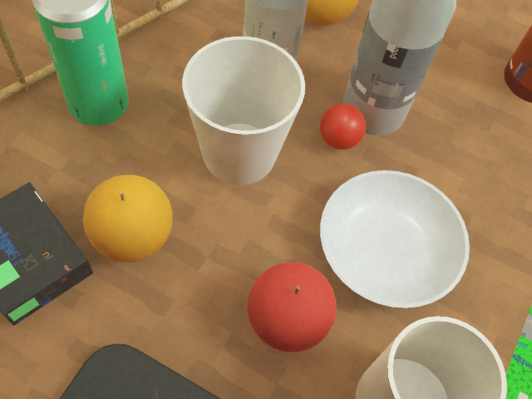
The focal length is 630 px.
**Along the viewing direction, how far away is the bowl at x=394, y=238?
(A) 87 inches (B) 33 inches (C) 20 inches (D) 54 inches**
(C)

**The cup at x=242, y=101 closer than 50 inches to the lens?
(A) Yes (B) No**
(A)

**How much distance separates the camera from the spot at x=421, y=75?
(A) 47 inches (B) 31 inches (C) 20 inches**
(C)

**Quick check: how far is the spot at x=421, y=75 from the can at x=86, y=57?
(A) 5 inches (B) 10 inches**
(B)

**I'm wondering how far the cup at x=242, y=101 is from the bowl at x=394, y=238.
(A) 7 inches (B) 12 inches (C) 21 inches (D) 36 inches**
(A)

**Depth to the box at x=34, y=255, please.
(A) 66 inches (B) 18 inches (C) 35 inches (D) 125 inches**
(B)

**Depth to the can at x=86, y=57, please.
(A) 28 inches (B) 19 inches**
(B)

